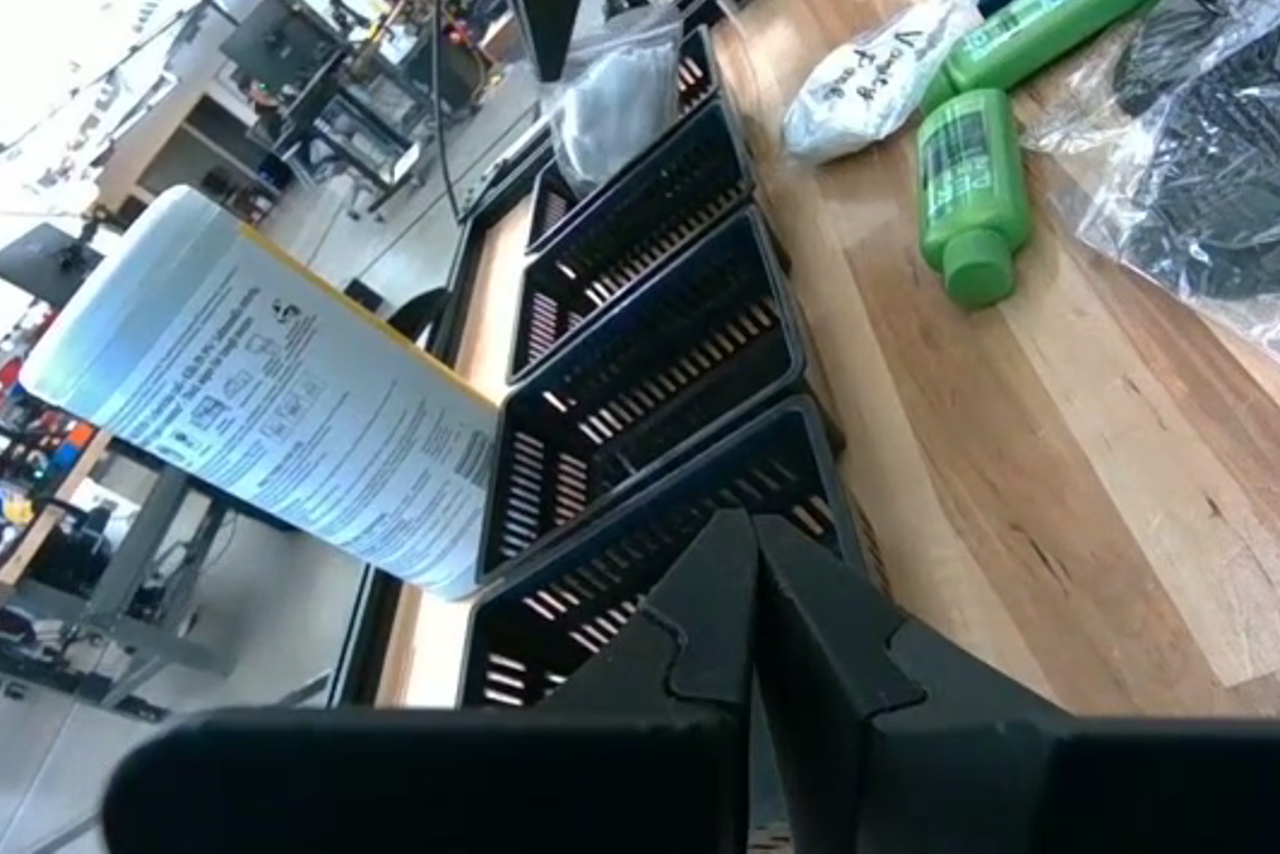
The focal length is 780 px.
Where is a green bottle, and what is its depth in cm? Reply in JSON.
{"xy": [975, 215], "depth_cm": 27.0}
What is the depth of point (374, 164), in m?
5.45
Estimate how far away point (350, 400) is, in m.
0.34
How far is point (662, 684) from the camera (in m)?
0.06
